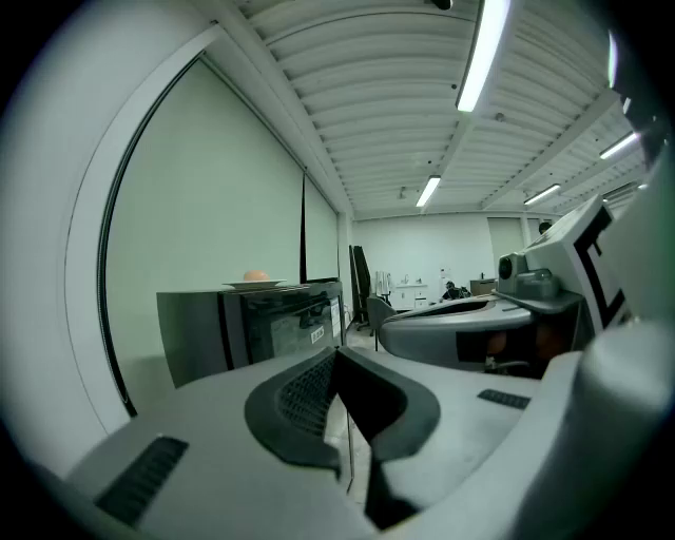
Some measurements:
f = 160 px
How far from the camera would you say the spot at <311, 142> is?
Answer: about 1.71 meters
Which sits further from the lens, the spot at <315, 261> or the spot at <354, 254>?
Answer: the spot at <354, 254>
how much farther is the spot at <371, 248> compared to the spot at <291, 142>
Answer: about 3.02 meters
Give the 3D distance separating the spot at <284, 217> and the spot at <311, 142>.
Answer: about 1.10 meters
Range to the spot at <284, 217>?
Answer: about 1.60 meters
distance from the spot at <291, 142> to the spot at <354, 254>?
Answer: about 2.80 meters
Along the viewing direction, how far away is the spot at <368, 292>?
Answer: about 3.70 meters
